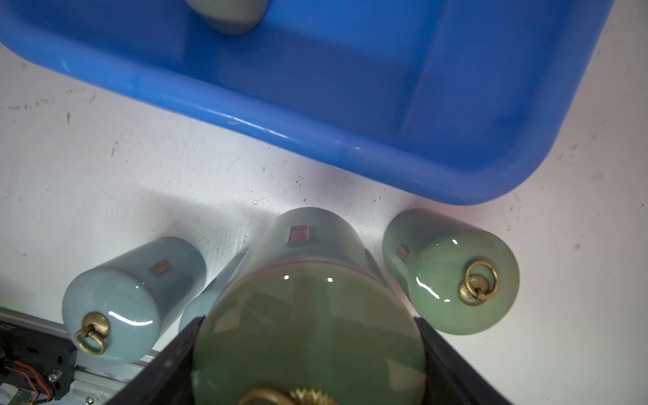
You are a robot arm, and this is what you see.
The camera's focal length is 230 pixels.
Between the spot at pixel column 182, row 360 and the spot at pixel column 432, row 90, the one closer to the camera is the spot at pixel column 182, row 360.
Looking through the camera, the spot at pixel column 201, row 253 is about 260 mm away.
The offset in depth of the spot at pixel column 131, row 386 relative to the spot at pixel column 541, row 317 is -202 mm.
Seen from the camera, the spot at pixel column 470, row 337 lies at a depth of 268 mm.
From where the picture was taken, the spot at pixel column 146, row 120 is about 242 mm away.
